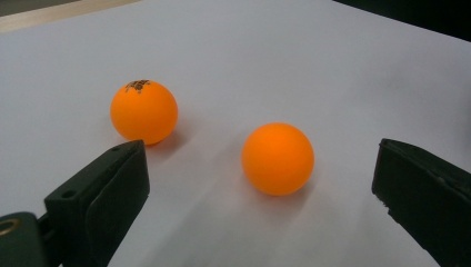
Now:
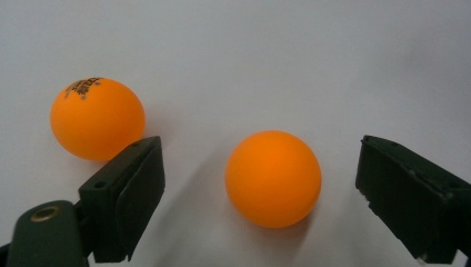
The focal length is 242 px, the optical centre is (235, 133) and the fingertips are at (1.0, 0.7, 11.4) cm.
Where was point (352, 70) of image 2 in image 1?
[346, 85]
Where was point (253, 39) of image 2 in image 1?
[266, 57]
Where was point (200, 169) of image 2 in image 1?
[219, 155]
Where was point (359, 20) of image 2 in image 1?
[352, 46]
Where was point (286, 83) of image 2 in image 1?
[291, 93]
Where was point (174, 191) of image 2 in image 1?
[197, 171]
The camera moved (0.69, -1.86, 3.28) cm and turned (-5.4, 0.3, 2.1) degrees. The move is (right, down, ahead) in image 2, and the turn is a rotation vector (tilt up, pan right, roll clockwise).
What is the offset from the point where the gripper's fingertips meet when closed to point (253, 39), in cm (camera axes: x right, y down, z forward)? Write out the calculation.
Same point in image 1: (266, 57)
Lens distortion: small
Corrected for the turn = (266, 57) rotated by (5.4, -0.3, -2.1) degrees = (262, 30)
Parallax in x = 262 - 253 = 9 px, too small to triangulate
Depth: about 20.2 cm
Right of the camera = (x - centre x) * depth / focal length = (253 - 235) * 20.2 / 242 = 1.5 cm
Down from the camera = (y - centre y) * depth / focal length = (39 - 133) * 20.2 / 242 = -7.8 cm
From the fingertips = (right, down, depth) - fingertips = (1.5, -7.8, 20.2) - (1.0, 0.7, 11.4) = (0.5, -8.5, 8.8) cm
Would the fingertips close on that exact spot? no
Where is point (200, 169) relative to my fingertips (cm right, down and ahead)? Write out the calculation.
Same point in image 1: (219, 155)
Lens distortion: small
Corrected for the turn = (219, 155) rotated by (5.4, -0.3, -2.1) degrees = (218, 133)
Parallax in y = 133 - 169 = -36 px
Pixels from centre = 133 - 133 = 0 px
Depth = (focal length * move down - pixels from centre * move ahead) / parallax = (242 * (-1.86) - 0 * 3.28) / (-36) = (-450.12 - 0) / (-36) = -450.12 / (-36) = 12.5 cm
Right of the camera = (x - centre x) * depth / focal length = (200 - 235) * 12.5 / 242 = -1.8 cm
Down from the camera = (y - centre y) * depth / focal length = (169 - 133) * 12.5 / 242 = 1.9 cm
From the fingertips = (right, down, depth) - fingertips = (-1.8, 1.9, 12.5) - (1.0, 0.7, 11.4) = (-2.8, 1.2, 1.1) cm
Would the fingertips close on that exact spot? maybe
